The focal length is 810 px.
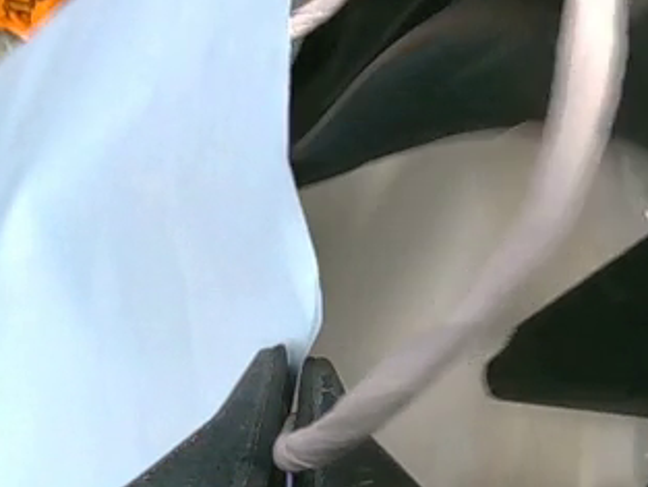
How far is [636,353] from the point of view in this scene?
0.183 metres

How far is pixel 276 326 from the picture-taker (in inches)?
5.82

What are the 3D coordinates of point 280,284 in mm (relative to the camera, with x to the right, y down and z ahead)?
(-8, 8, 149)

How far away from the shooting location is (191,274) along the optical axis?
0.570ft

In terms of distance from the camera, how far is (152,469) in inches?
3.56

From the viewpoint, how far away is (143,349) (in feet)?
0.600

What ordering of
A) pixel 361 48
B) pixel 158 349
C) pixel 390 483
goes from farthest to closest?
1. pixel 158 349
2. pixel 361 48
3. pixel 390 483

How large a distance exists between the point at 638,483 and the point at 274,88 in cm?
34.2

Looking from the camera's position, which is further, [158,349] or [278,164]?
[158,349]

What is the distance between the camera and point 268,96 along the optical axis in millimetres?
165

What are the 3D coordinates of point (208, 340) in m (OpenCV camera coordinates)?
(-0.023, 0.020, 0.164)

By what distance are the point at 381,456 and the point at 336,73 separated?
0.269 feet

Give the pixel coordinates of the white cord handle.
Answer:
(582,86)

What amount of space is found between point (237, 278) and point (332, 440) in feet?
0.220

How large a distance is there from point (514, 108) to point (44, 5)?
38.8 cm

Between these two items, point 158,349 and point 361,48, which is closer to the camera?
point 361,48

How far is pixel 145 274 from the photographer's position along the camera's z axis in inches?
7.42

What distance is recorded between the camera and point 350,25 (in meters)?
0.154
